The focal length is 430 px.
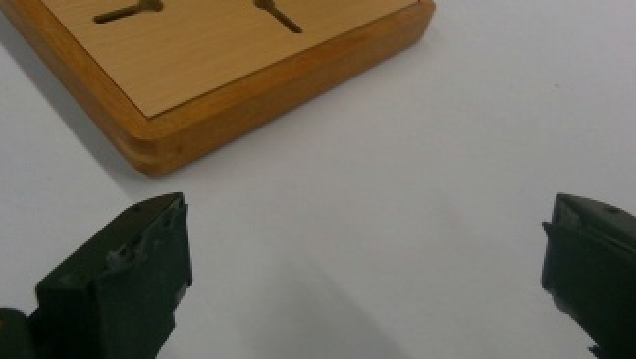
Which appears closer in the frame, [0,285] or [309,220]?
[0,285]

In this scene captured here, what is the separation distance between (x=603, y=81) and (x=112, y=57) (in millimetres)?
269

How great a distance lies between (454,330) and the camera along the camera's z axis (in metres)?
0.145

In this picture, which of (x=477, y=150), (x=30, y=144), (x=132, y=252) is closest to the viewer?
(x=132, y=252)

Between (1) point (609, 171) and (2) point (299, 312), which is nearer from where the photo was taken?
(2) point (299, 312)

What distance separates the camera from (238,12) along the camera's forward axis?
18.5cm

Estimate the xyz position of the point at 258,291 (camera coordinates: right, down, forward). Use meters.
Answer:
(-0.019, 0.037, 0.139)

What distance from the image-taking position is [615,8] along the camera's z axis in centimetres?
32.0

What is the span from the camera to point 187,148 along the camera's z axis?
0.503ft

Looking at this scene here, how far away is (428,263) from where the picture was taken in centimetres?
15.8

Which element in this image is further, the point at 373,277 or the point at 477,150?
the point at 477,150

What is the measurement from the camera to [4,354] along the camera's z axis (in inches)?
2.17

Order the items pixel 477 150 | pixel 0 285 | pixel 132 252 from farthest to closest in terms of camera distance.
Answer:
pixel 477 150 → pixel 0 285 → pixel 132 252

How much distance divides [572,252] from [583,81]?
21.7 cm

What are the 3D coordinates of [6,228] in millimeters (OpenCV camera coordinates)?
(-97, 15, 134)

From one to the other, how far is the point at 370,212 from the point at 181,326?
7.8 cm

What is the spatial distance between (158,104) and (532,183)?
0.531 feet

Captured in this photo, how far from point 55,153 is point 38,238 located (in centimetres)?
3.4

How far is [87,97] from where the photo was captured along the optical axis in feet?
0.498

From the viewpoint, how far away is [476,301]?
0.153 m

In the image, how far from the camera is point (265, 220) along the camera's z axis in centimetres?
15.4

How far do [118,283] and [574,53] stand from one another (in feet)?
0.969

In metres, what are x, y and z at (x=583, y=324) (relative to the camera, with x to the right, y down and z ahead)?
(0.050, 0.028, 0.078)
